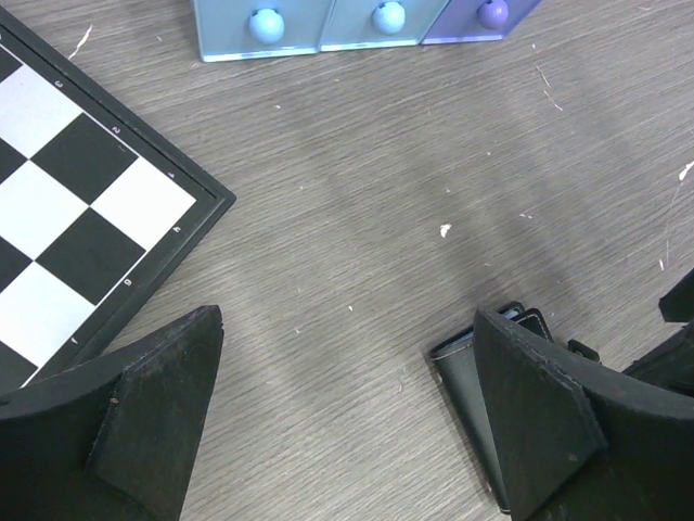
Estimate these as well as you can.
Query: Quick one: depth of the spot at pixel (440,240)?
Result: roughly 30.5 centimeters
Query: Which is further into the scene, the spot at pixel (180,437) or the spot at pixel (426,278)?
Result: the spot at pixel (426,278)
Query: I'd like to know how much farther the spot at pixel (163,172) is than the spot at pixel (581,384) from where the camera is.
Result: roughly 16.1 centimeters
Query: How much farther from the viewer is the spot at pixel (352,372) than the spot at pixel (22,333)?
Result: roughly 6.0 centimeters
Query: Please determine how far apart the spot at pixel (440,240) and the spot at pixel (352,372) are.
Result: roughly 10.2 centimeters
